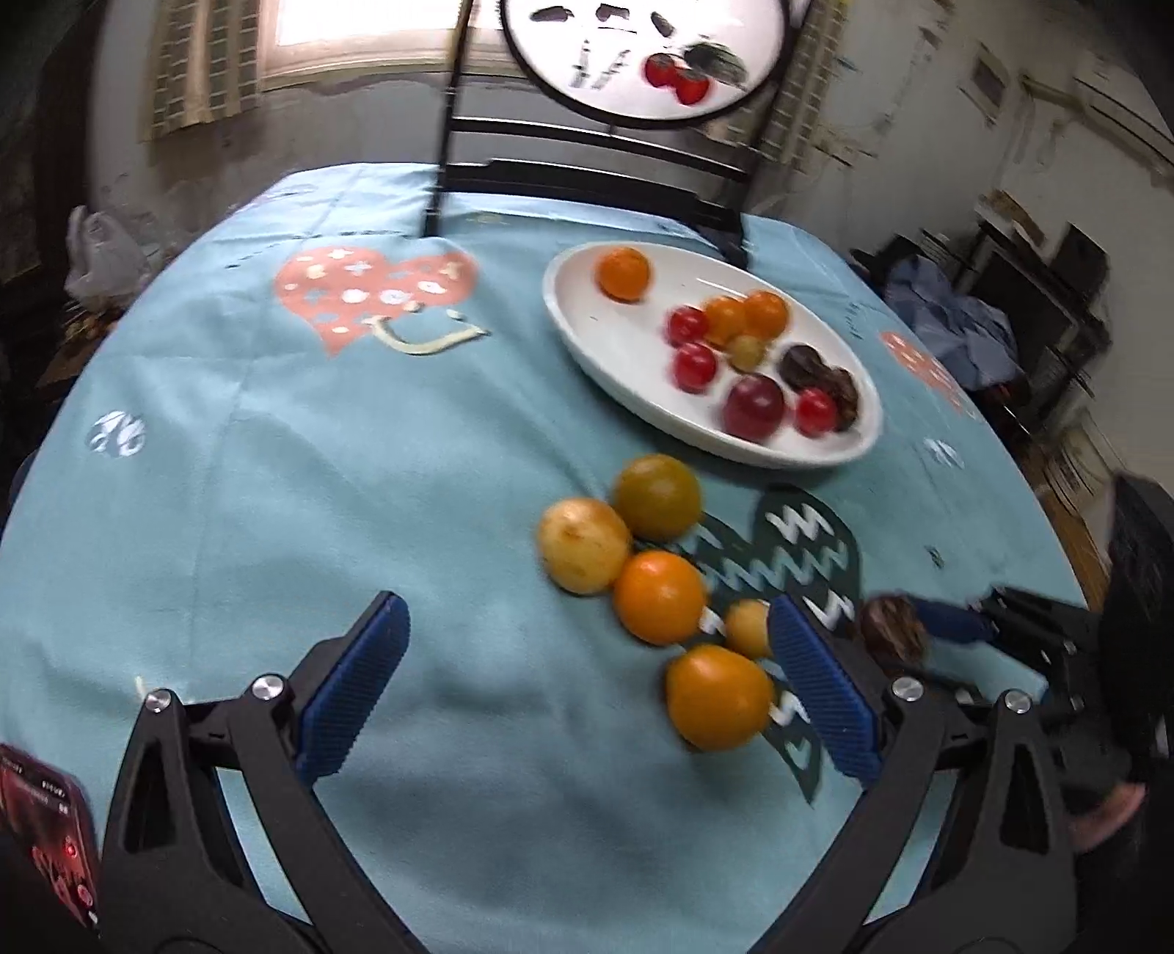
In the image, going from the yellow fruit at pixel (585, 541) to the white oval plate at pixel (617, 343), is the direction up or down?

Up.

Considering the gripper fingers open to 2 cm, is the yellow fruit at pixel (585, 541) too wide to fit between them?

Yes.

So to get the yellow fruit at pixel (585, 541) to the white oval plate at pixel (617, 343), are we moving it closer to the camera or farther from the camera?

Farther.

